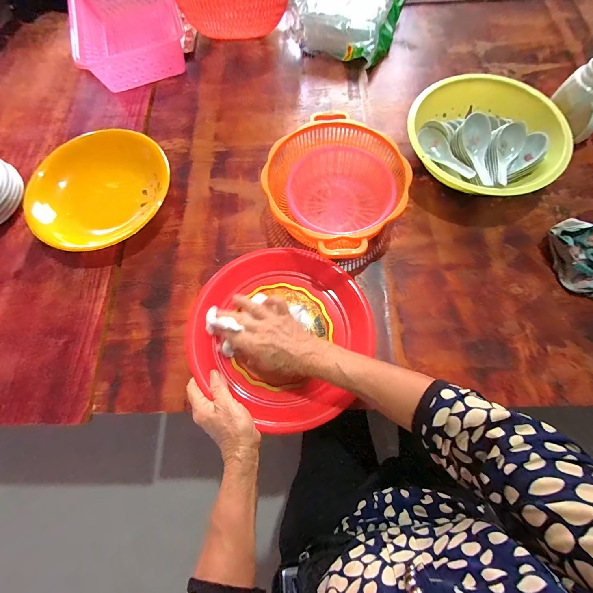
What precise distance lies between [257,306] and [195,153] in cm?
35.7

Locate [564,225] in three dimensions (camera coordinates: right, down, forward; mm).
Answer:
(419, -112, 456)

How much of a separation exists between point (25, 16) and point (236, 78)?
1.852 ft

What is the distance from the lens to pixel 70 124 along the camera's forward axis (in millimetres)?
600

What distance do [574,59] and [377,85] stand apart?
0.430 m

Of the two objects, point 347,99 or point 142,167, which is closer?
point 142,167

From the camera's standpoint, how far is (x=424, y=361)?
1.384 feet

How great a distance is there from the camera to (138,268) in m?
0.480

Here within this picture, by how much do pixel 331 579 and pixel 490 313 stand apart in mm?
386

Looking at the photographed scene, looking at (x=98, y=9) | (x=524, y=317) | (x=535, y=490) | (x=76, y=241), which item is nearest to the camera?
(x=535, y=490)

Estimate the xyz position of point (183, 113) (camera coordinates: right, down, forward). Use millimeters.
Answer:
(-228, -371, 590)

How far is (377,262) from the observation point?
18.80 inches

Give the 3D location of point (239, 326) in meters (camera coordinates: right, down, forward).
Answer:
(-0.077, 0.040, 0.391)

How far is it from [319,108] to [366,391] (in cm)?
55.4

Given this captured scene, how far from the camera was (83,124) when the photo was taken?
23.63 inches

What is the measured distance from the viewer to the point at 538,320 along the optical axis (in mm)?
430

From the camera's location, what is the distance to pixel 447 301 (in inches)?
17.50

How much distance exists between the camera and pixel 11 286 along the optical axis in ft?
1.602

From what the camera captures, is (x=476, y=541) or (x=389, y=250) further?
(x=389, y=250)

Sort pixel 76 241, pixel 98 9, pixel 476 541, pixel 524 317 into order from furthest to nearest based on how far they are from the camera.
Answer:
1. pixel 98 9
2. pixel 76 241
3. pixel 524 317
4. pixel 476 541

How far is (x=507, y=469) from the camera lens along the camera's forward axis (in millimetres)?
232

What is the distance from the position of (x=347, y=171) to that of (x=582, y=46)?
59.8 centimetres

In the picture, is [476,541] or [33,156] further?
[33,156]
